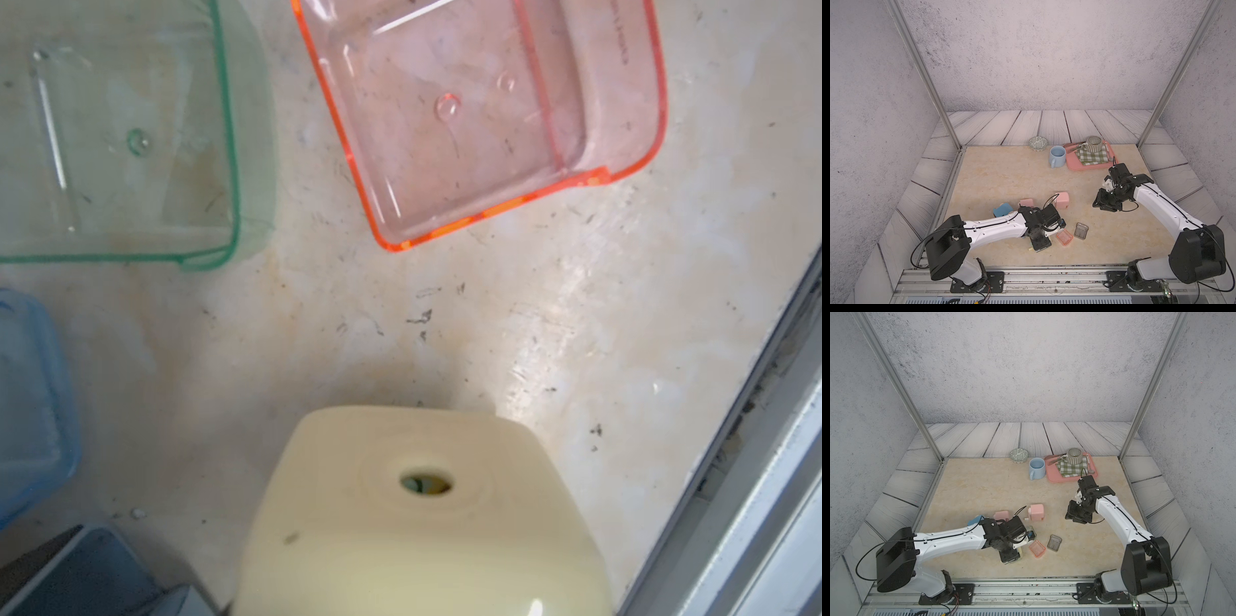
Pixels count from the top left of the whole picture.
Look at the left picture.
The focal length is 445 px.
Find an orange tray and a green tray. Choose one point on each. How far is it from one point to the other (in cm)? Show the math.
Orange tray: at (476, 80), depth: about 10.6 cm
Green tray: at (77, 101), depth: about 10.6 cm
Difference across the image: about 9.5 cm
Depth difference = 10.6 - 10.6 = 0.0 cm
Straight-line distance = sqrt(difference across the image^2 + depth difference^2) = sqrt(9.5^2 + 0.0^2) = 9.5 cm
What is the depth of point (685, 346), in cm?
12.4
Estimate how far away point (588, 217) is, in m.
0.115
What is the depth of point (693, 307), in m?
0.121
